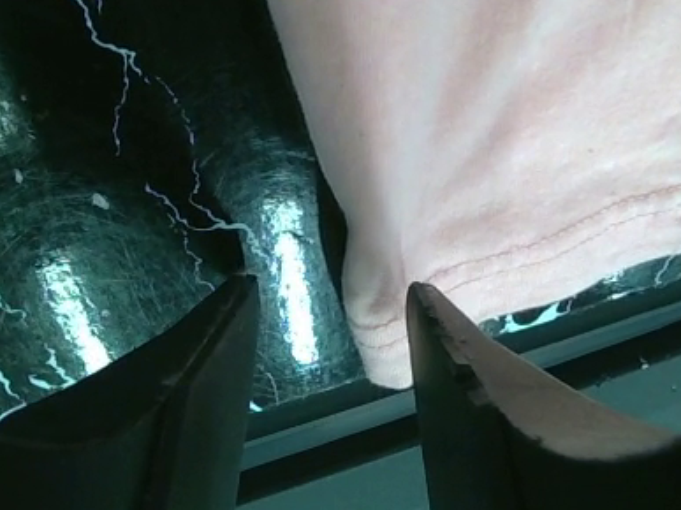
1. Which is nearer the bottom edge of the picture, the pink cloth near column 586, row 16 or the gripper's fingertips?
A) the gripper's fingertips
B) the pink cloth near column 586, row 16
A
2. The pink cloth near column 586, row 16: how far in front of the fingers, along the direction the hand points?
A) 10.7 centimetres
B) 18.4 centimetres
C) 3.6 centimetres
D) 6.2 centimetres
C
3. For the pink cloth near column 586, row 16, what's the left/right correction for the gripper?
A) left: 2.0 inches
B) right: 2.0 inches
B
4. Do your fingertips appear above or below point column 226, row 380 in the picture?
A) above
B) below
A
